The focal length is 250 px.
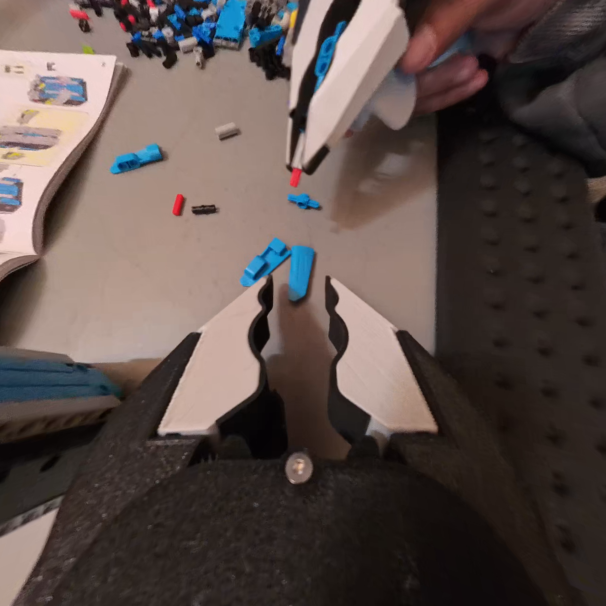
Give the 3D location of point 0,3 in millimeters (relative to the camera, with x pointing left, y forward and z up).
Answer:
(289, 243, 286)

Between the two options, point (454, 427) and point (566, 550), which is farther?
point (566, 550)

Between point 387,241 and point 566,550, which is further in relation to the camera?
point 387,241

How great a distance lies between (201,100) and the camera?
215 mm

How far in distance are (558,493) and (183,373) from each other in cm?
17.4

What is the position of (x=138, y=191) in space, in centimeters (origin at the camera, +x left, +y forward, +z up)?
(12.0, 18.6, 8.1)

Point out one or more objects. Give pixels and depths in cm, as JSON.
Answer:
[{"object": "red pin", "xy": [295, 178], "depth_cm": 13.0}, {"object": "grey table", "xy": [164, 295], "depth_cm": 16.3}]

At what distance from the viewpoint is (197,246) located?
174mm

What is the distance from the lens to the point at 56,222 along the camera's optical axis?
0.576 ft

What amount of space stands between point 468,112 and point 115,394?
0.987 ft

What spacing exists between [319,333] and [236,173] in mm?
137

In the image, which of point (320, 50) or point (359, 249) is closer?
point (320, 50)

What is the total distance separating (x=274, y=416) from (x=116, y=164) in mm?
208

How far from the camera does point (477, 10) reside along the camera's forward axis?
0.116 m

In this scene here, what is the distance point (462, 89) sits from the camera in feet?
0.544

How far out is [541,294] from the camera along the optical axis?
5.89 inches

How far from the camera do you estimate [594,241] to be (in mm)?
161

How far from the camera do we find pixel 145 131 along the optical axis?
203 millimetres
